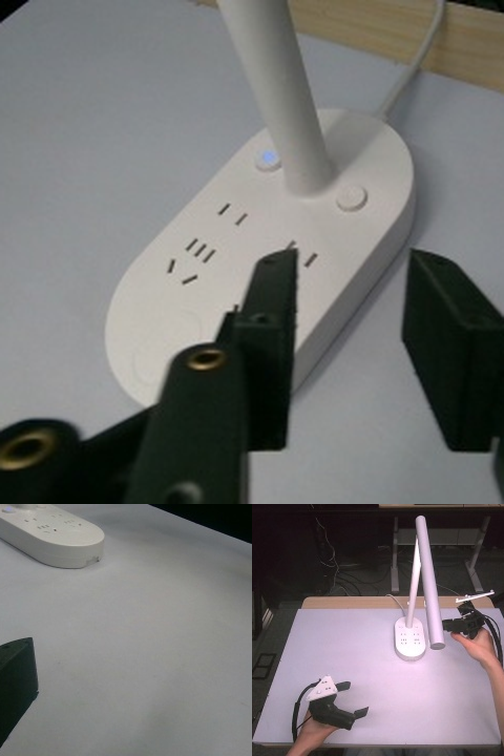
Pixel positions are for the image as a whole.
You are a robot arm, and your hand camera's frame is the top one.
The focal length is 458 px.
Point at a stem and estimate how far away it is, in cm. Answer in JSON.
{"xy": [282, 95], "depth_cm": 17.3}
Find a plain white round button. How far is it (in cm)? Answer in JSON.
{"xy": [349, 196], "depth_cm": 21.5}
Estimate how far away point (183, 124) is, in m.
0.318
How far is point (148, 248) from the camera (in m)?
0.230
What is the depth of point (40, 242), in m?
0.293
